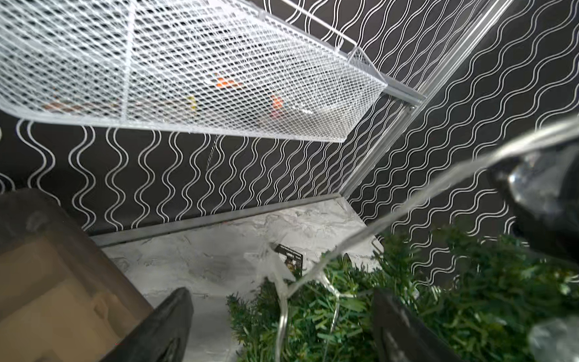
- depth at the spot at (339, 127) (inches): 13.4
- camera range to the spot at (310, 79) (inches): 9.4
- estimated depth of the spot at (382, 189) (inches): 32.8
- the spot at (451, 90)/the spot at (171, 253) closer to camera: spot at (171, 253)
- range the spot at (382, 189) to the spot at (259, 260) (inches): 21.3
